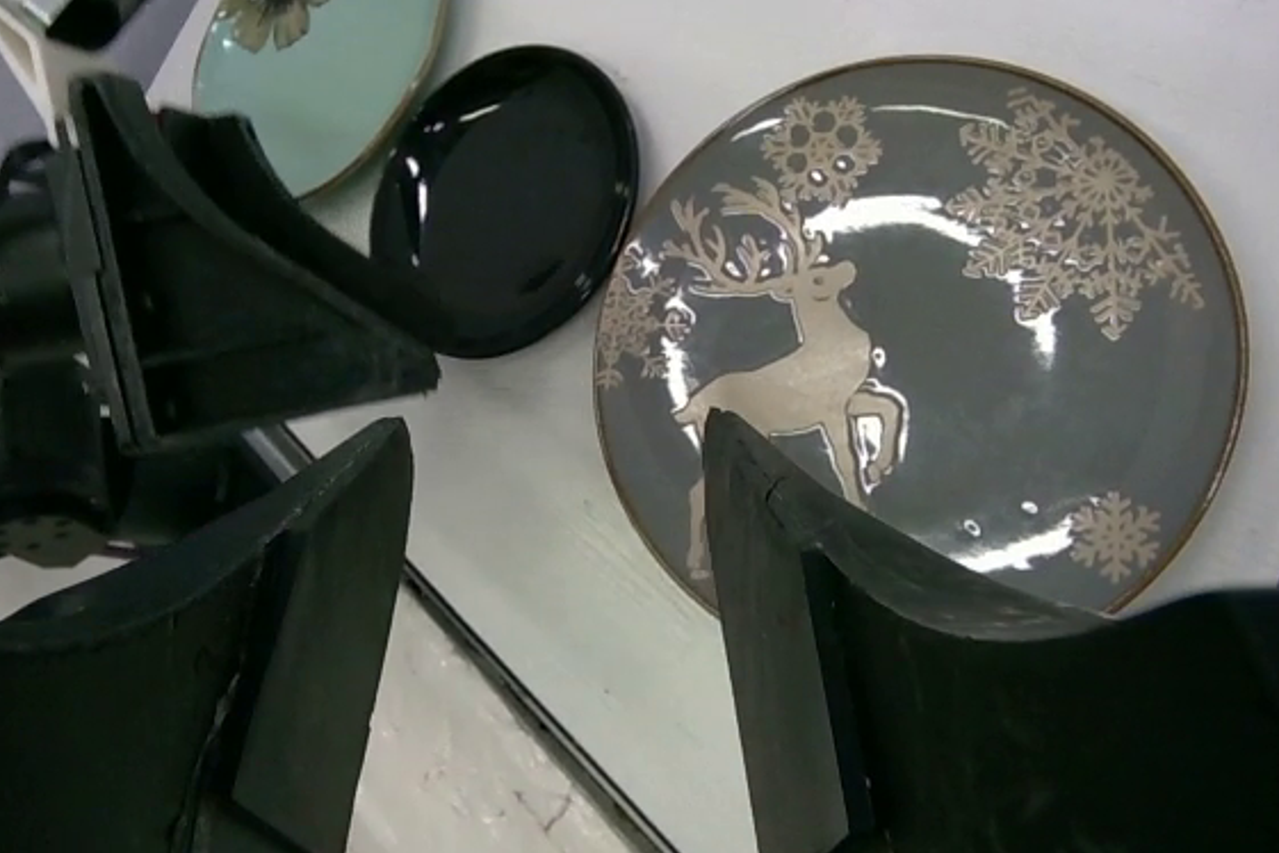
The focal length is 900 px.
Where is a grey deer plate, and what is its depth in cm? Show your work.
Position in the image: (931, 267)
Endpoints: (598, 329), (1243, 336)
Apparent size = sqrt((1243 - 598)^2 + (336 - 329)^2) = 645 px
Real size: about 21.1 cm
Depth = focal length * real size / apparent size = 900 * 21.1 / 645 = 29.4 cm
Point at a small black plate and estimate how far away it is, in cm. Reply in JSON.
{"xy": [509, 183], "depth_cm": 42.1}
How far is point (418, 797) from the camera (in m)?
0.379
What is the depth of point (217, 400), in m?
0.251
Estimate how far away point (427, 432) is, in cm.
42.3
